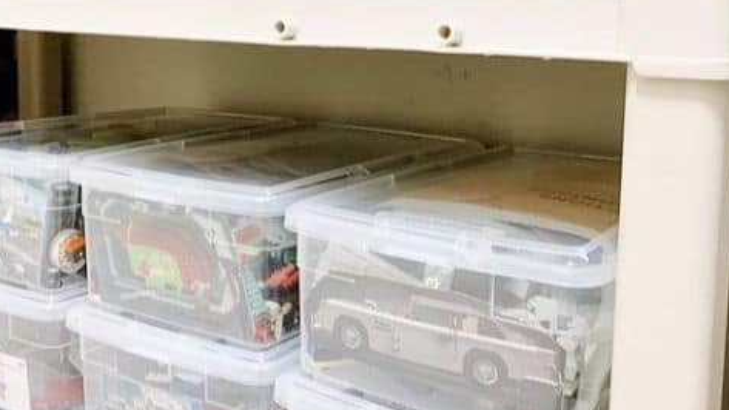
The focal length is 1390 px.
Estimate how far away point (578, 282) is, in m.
1.213
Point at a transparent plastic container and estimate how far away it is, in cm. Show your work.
Position in the image: (224, 222)
Edges: (88, 275), (464, 139)
Span in the image = sqrt((464 - 88)**2 + (275 - 139)**2) = 400 px
Real span ~ 42.3 cm
Depth = focal length * real span / span in the image = 1390 * 42.3 / 400 = 147.0 cm
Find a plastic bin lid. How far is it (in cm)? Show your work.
Position in the image: (261, 164)
Edges: (76, 179), (477, 145)
Span in the image = sqrt((477 - 76)**2 + (179 - 145)**2) = 402 px
Real span ~ 44.9 cm
Depth = focal length * real span / span in the image = 1390 * 44.9 / 402 = 155.3 cm
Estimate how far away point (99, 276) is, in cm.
152.9
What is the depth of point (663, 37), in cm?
110.0
